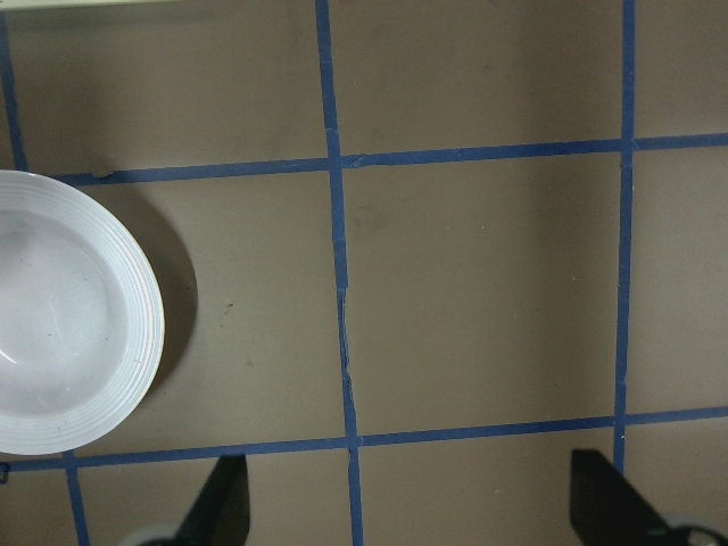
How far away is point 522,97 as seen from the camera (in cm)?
42.2

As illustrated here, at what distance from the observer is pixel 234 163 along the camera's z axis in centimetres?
42.1

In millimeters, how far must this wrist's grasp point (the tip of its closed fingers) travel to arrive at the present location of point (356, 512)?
354

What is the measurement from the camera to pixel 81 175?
0.42 meters

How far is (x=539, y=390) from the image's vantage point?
0.47 metres

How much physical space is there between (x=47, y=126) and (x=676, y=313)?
54.0cm

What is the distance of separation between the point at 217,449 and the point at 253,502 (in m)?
0.06

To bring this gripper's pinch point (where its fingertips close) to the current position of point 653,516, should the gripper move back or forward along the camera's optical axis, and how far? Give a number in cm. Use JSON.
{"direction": "back", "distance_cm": 4.8}

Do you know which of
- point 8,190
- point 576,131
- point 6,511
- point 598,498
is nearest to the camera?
point 598,498

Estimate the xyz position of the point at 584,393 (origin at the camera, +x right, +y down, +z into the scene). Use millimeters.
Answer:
(192, 106, 467)

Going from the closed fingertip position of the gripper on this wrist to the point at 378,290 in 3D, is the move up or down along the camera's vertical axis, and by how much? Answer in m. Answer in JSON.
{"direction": "up", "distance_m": 0.043}

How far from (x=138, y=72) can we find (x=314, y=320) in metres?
0.24

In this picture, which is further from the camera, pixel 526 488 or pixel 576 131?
pixel 526 488

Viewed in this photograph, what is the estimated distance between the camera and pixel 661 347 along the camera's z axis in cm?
46.3

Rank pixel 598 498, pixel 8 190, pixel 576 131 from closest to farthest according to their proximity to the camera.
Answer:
pixel 598 498
pixel 8 190
pixel 576 131

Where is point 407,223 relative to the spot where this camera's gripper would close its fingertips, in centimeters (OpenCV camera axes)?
(2.2, -9.8, 27.5)

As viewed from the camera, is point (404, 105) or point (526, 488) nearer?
point (404, 105)

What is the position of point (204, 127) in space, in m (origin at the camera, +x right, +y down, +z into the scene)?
(-0.127, -0.114, 0.415)

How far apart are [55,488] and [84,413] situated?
98mm

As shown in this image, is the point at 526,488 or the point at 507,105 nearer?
the point at 507,105

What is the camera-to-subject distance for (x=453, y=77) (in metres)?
0.42

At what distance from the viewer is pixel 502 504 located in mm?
481

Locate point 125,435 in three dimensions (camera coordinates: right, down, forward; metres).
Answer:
(-0.207, 0.139, 0.455)

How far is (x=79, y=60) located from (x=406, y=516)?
1.533 ft

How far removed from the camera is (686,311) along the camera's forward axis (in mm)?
458

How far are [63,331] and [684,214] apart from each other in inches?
20.65

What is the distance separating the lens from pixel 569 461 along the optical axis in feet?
1.56
